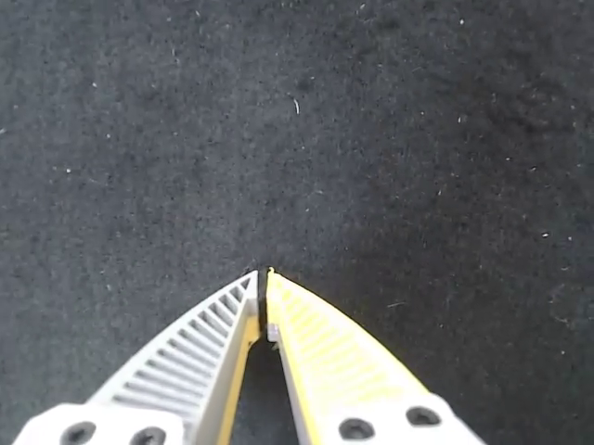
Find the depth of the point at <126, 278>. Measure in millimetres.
135 millimetres.
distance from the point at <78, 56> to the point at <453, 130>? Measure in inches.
5.1 inches.
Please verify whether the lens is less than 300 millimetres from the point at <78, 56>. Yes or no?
Yes.
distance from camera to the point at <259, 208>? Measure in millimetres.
138 millimetres.
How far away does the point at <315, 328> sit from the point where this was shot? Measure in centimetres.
10.2 centimetres.
